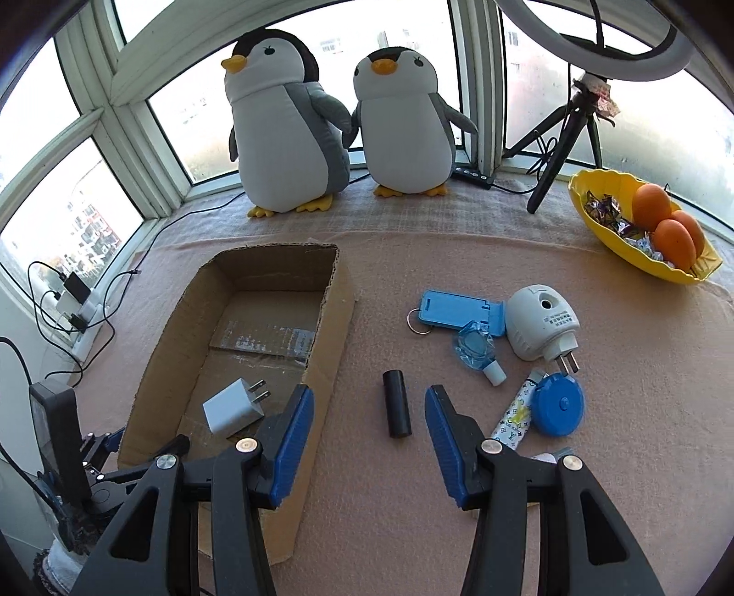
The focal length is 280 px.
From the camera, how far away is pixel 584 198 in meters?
0.269

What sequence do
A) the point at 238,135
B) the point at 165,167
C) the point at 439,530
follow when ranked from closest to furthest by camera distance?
the point at 439,530
the point at 238,135
the point at 165,167

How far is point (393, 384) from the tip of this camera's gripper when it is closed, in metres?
0.081

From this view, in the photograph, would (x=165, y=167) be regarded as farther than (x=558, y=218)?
Yes

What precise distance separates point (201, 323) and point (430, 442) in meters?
0.253

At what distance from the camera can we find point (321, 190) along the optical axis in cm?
37.0

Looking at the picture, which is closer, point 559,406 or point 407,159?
point 559,406

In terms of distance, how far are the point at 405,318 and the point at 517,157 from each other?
35.0 cm

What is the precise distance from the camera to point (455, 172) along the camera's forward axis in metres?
0.368

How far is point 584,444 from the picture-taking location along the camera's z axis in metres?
0.157

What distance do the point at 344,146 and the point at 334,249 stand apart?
0.214m

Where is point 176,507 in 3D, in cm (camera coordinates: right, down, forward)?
(-4.9, 4.9, 4.8)

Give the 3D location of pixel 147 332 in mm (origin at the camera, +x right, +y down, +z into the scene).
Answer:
(-325, 21, 323)

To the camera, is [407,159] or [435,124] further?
[407,159]

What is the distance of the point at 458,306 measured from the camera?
24.3cm

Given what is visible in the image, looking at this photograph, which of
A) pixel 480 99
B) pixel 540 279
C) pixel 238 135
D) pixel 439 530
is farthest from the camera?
pixel 238 135

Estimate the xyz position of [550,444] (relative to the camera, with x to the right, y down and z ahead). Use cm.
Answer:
(13.8, 9.6, 16.6)

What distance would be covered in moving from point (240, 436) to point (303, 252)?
0.566ft

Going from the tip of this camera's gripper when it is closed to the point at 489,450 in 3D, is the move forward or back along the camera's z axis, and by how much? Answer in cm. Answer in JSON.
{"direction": "back", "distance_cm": 5.7}

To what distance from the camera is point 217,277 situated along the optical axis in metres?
0.285

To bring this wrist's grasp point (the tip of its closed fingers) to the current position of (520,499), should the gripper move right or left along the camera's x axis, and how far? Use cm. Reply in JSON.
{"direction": "right", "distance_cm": 3.7}

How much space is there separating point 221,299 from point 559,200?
472mm

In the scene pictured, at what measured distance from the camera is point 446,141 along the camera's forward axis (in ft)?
0.966

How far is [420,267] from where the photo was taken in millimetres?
286

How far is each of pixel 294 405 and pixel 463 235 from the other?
27.2 cm

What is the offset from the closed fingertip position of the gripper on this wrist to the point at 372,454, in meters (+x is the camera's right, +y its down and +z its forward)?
(0.002, 0.065, 0.064)

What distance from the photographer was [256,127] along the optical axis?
295 millimetres
